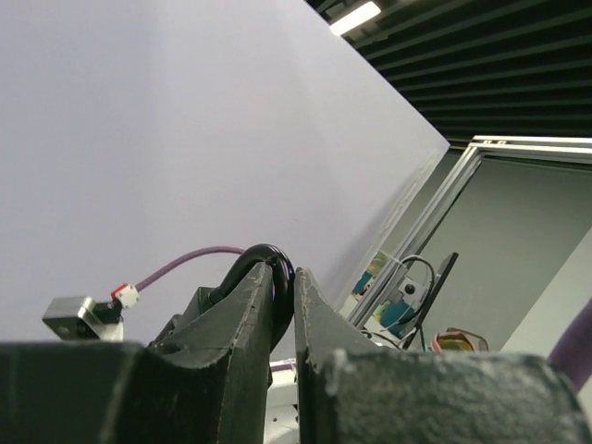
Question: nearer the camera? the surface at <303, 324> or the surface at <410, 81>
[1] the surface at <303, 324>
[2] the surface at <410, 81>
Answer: [1]

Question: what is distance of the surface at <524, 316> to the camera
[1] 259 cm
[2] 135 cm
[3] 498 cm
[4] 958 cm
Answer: [1]

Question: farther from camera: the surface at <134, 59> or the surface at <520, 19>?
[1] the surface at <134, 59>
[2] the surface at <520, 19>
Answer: [2]

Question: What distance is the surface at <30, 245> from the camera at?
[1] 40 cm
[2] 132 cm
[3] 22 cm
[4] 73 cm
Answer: [4]

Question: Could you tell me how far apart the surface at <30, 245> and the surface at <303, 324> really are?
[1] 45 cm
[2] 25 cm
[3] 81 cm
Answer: [3]

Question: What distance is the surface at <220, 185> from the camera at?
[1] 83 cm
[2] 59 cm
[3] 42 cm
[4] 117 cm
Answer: [1]

